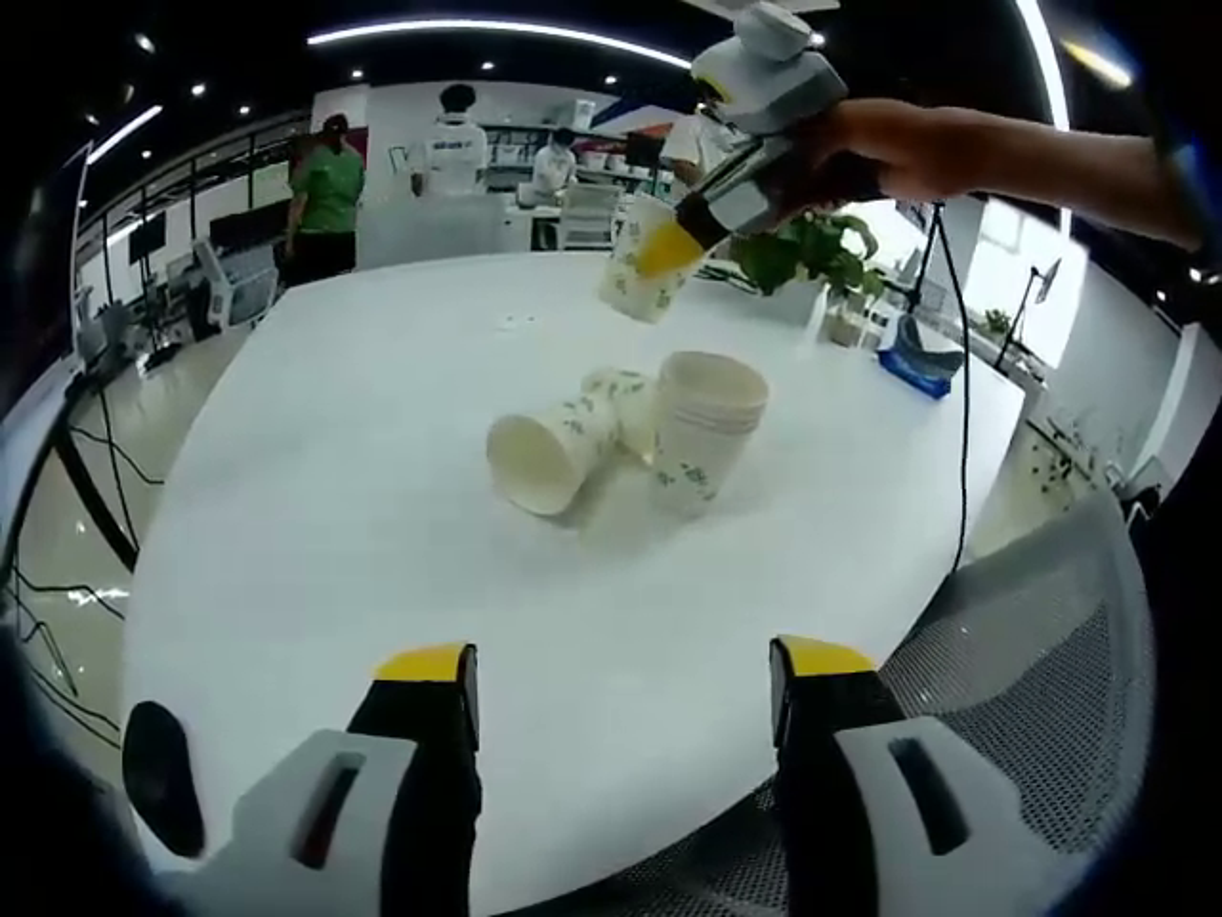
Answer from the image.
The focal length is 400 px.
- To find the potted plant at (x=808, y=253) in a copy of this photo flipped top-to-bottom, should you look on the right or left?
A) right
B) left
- A
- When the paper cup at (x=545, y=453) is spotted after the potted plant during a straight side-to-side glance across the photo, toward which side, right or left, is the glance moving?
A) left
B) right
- A
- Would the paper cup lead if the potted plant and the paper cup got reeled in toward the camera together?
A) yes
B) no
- A
